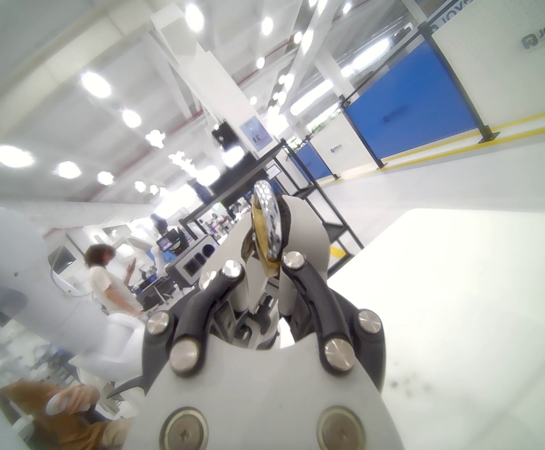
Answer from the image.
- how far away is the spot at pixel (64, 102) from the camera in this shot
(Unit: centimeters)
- 288.2 centimeters
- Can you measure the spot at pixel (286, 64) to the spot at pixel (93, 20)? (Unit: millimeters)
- 4390 millimeters
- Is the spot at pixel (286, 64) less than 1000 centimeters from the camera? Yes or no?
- yes
